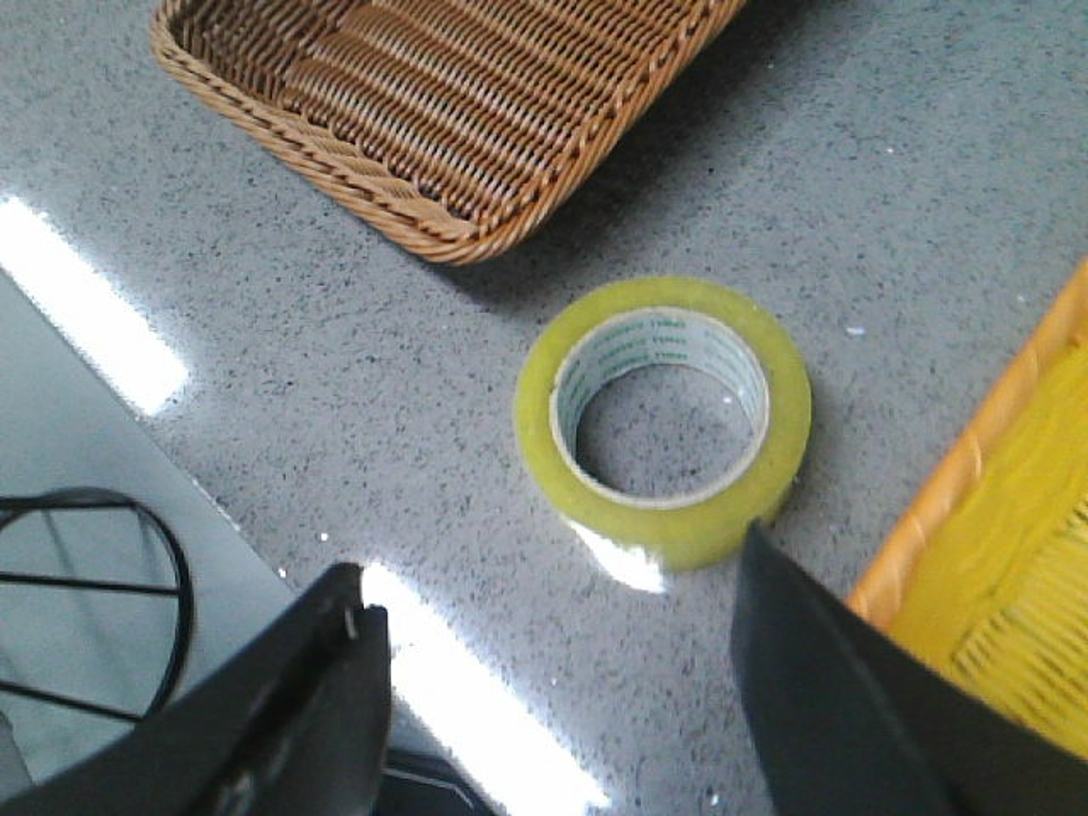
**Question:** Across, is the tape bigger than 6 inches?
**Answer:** No

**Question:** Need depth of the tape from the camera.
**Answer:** 13.2 inches

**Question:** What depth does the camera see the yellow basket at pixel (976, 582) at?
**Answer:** 10.8 inches

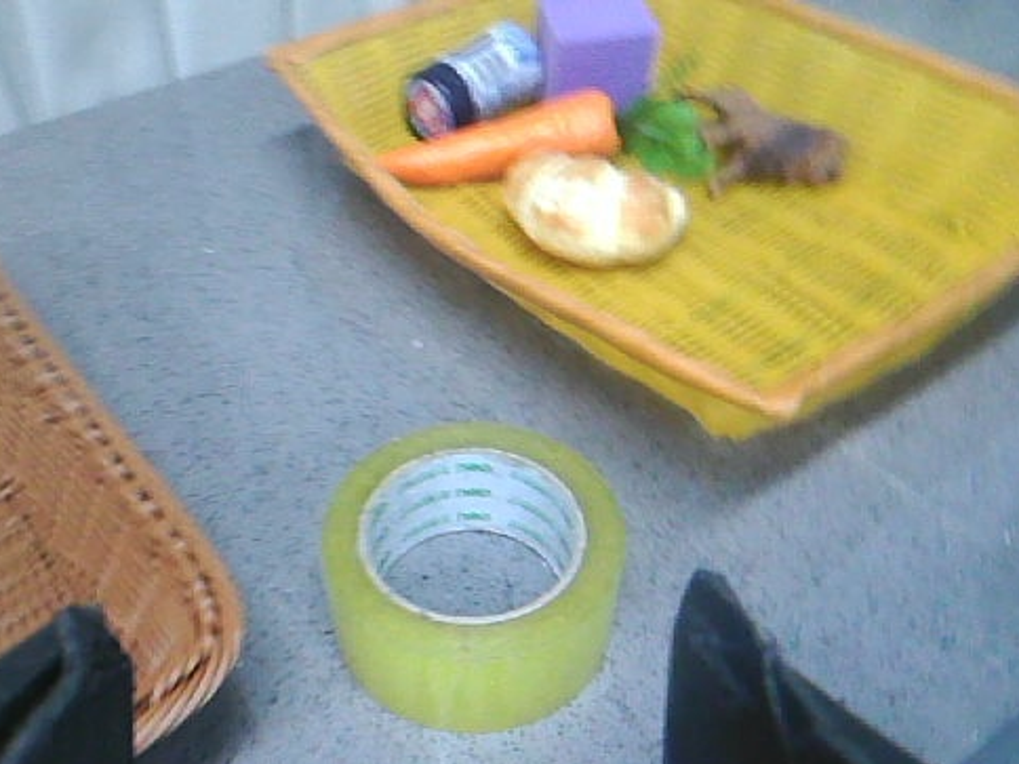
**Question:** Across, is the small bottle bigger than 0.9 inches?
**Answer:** Yes

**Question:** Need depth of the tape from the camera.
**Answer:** 13.5 inches

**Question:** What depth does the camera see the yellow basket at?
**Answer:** 20.2 inches

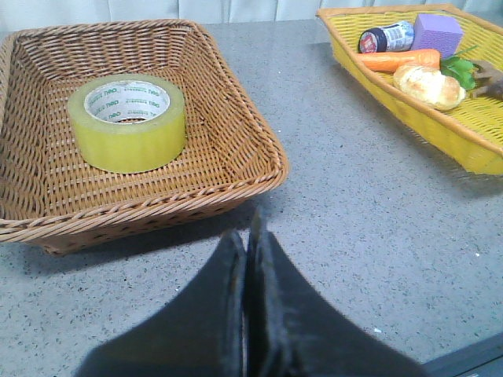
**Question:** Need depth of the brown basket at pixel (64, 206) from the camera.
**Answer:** 13.8 inches

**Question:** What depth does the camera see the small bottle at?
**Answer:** 24.2 inches

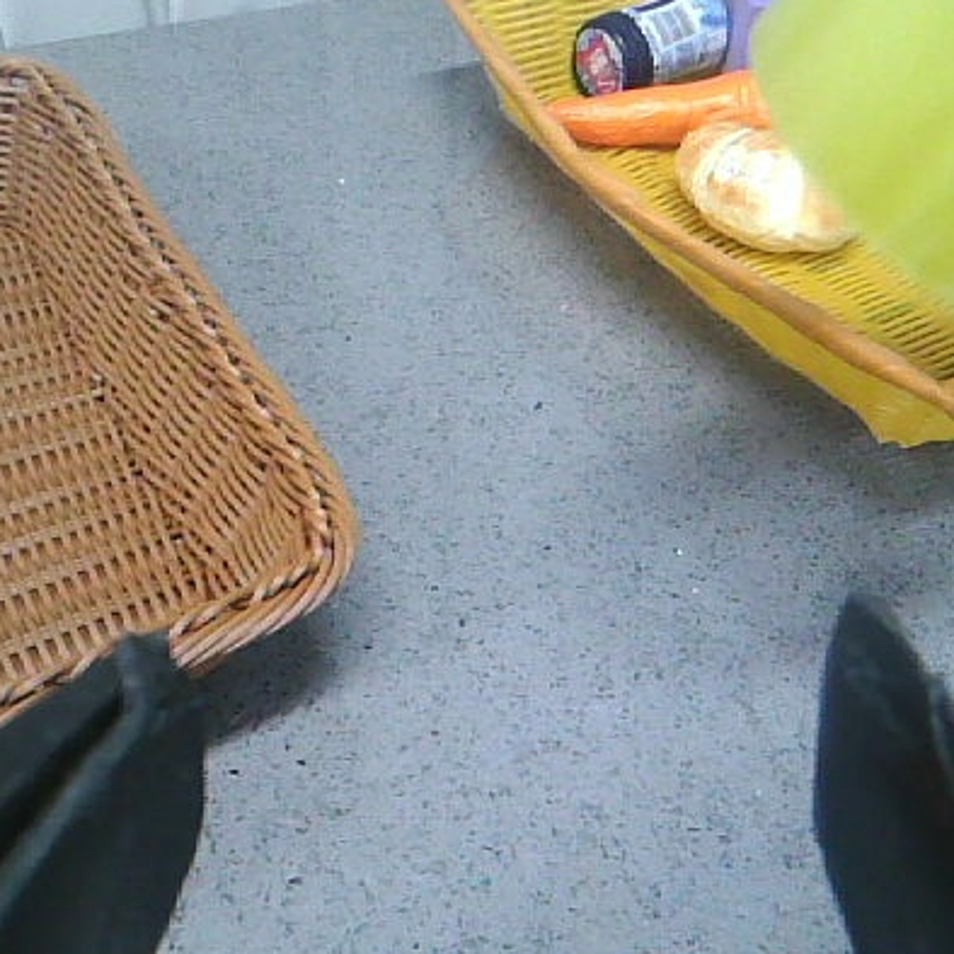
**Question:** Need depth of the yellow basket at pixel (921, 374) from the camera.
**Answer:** 15.3 inches

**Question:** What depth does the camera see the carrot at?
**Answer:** 23.9 inches

